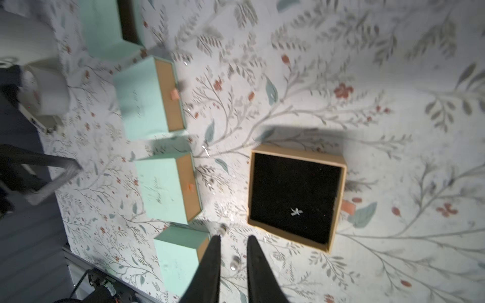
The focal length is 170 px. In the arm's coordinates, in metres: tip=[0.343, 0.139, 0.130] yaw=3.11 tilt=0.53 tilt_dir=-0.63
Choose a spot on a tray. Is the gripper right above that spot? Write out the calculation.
Tray: at (296, 151)
Going straight down, the gripper lands at: (277, 182)
Error right in the image ≈ 0.018 m
Error up in the image ≈ 0.032 m
Image right, in the arm's axes = (cos(yaw), sin(yaw)) = (cos(3.11), sin(3.11)) = (-1.000, 0.032)
Image up, in the arm's axes = (-sin(yaw), cos(yaw)) = (-0.032, -1.000)
Move = error right × image right + error up × image up = 0.018 × (-1.000, 0.032) + 0.032 × (-0.032, -1.000) = (-0.019, -0.031) m
Goal = tip + move = (0.343, 0.139) + (-0.019, -0.031) = (0.324, 0.108) m
Distance to move = √((-0.019)² + (-0.031)²) = 0.036 m
Lined up (within 0.02 m)? 0.036 ≥ 0.02, so no
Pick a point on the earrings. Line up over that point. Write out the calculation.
Earrings: at (234, 262)
Going straight down, the gripper lands at: (277, 182)
Error right in the image ≈ -0.064 m
Error up in the image ≈ -0.138 m
Image right, in the arm's axes = (cos(yaw), sin(yaw)) = (cos(3.11), sin(3.11)) = (-1.000, 0.032)
Image up, in the arm's axes = (-sin(yaw), cos(yaw)) = (-0.032, -1.000)
Move = error right × image right + error up × image up = -0.064 × (-1.000, 0.032) + (-0.138) × (-0.032, -1.000) = (0.068, 0.136) m
Goal = tip + move = (0.343, 0.139) + (0.068, 0.136) = (0.411, 0.275) m
Distance to move = √(0.068² + 0.136²) = 0.152 m
Lined up before moving (within 0.02 m)? 0.152 ≥ 0.02, so no
